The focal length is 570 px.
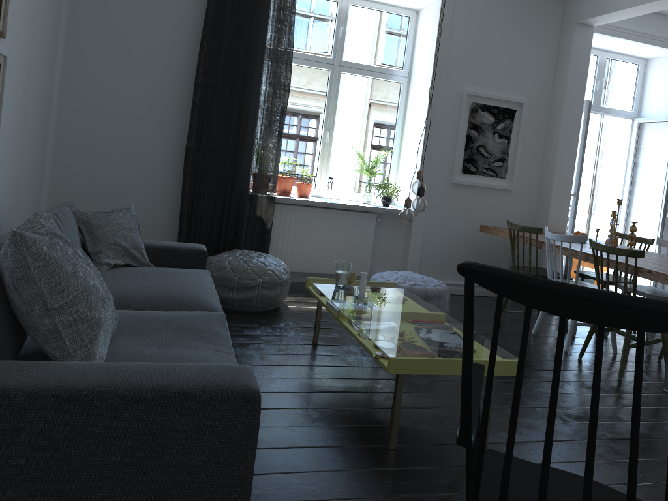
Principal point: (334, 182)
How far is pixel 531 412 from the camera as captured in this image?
2.90 m

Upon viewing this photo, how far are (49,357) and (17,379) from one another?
0.88 feet

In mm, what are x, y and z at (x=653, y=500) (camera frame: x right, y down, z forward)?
(1220, 1215, 2194)

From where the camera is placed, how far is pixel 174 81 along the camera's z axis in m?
4.72

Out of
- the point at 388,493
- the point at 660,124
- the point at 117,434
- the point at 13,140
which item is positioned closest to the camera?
the point at 117,434

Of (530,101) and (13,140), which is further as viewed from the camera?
(530,101)

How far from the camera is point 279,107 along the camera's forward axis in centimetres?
484

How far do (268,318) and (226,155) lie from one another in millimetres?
1453

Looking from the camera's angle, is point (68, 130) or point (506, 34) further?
point (506, 34)

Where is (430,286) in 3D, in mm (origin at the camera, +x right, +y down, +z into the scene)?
(671, 730, 4004)

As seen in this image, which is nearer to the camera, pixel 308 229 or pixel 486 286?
pixel 486 286

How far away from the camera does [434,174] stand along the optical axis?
5441mm

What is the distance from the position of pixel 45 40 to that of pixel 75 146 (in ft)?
3.30

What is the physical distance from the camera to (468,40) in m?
5.45

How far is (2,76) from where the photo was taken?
2.88m

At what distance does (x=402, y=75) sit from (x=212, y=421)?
4.70 m

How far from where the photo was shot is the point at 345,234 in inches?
207

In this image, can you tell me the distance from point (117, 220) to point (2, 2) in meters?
1.27

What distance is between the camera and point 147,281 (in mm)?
3007

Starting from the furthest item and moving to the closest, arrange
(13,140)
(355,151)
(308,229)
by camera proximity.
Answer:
(355,151), (308,229), (13,140)

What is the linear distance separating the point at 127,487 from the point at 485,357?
20.5 feet

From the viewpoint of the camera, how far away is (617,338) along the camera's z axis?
15.2 feet

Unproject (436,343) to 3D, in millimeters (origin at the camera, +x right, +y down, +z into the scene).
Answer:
(1362, 2154, 7665)
